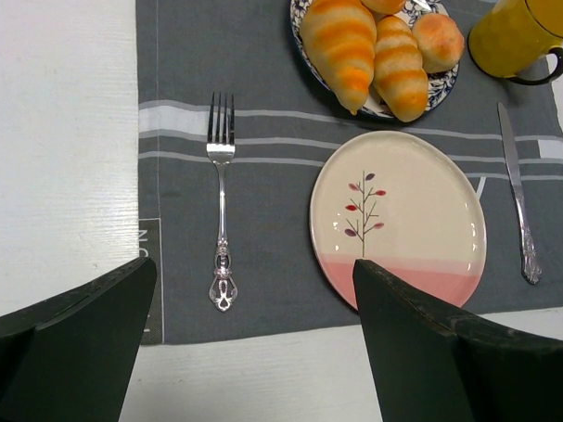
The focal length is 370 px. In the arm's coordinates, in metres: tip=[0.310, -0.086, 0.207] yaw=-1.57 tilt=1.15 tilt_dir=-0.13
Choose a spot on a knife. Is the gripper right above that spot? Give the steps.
Knife: pixel (531, 269)
Spot straight below the gripper: (201, 294)
Error right in the picture ≈ 0.382 m
Error up in the picture ≈ 0.037 m
Picture right, in the arm's axes = (cos(yaw), sin(yaw)) = (cos(-1.57), sin(-1.57)) = (0.001, -1.000)
Picture up, in the arm's axes = (-sin(yaw), cos(yaw)) = (1.000, 0.001)
Move = error right · picture right + error up · picture up = 0.382 · (0.001, -1.000) + 0.037 · (1.000, 0.001) = (0.037, -0.382) m
Target = tip + move = (0.310, -0.086) + (0.037, -0.382) = (0.347, -0.468) m
Length of the move = √(0.037² + (-0.382)²) = 0.384 m
Lined up (within 0.02 m)? 0.384 ≥ 0.02, so no
